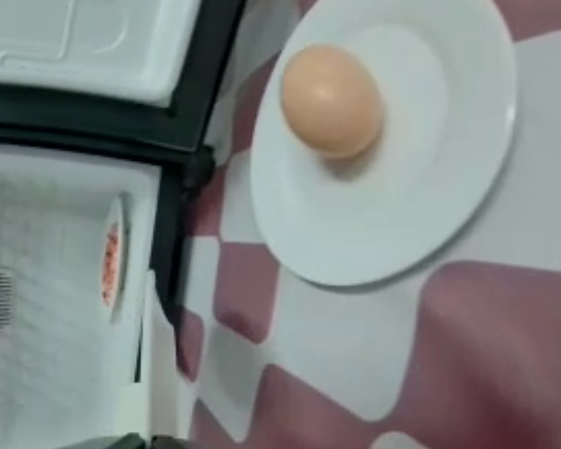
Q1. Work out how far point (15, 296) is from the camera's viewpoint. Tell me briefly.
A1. The camera is 0.345m from point (15, 296).

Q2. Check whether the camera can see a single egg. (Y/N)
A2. Y

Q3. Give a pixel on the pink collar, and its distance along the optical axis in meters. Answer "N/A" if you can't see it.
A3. N/A

